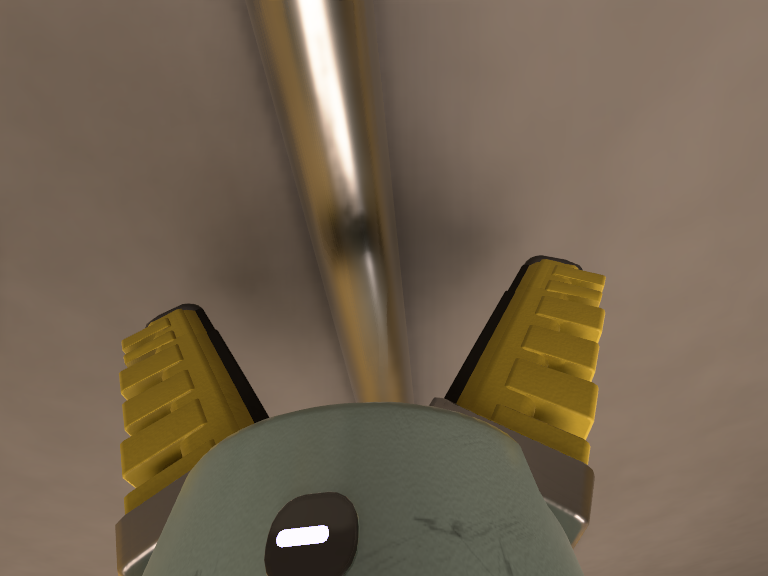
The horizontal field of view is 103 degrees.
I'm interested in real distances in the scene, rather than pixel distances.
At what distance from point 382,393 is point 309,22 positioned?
149mm

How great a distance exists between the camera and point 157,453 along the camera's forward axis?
61 millimetres

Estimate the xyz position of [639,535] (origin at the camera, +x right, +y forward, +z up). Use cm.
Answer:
(34.6, 41.4, -33.5)

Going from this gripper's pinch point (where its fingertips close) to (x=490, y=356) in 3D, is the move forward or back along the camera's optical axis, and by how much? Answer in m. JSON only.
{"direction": "back", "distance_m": 0.046}

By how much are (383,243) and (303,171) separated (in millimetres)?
38

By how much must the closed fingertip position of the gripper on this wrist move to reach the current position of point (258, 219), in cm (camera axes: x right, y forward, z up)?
(-5.1, 2.3, 4.1)

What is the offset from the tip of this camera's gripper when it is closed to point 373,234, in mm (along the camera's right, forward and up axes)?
(3, -5, 29)

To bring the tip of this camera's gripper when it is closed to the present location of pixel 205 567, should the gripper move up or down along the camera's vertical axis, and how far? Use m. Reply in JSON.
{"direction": "down", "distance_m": 0.020}

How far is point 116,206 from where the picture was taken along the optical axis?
0.134 m

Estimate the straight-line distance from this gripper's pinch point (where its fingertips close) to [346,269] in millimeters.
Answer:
18

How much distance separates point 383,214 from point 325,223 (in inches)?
0.83

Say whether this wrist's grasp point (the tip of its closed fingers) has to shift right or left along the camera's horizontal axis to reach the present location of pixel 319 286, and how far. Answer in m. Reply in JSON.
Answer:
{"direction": "left", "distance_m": 0.027}

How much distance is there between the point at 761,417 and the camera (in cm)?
26.3

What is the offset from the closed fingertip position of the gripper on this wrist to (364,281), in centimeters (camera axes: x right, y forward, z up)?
(-0.1, 0.4, 1.2)

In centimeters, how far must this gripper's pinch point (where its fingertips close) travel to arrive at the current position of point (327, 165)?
5.4

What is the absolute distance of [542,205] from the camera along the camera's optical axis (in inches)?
5.71

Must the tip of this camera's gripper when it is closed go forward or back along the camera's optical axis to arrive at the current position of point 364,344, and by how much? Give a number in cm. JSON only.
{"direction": "forward", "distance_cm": 2.3}

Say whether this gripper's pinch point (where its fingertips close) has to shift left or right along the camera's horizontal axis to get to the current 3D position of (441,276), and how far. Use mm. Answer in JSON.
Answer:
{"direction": "right", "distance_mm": 38}

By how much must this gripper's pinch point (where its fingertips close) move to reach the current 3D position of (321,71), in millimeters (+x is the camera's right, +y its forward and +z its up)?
(-10, -35, 68)

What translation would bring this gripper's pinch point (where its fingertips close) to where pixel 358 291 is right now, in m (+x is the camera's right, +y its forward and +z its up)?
(-0.003, 0.006, 0.008)
